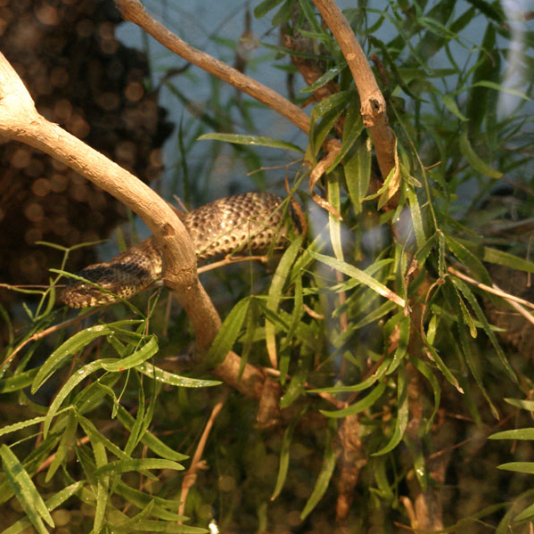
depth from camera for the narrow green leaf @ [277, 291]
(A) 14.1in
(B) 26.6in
B
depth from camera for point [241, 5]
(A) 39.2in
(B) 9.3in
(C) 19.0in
A
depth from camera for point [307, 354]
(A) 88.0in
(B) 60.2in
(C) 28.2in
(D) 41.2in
C
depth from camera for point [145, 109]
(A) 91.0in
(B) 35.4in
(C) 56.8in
B
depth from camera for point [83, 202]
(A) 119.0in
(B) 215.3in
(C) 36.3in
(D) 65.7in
C
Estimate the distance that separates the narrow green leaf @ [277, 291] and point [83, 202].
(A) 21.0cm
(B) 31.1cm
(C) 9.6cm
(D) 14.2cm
B
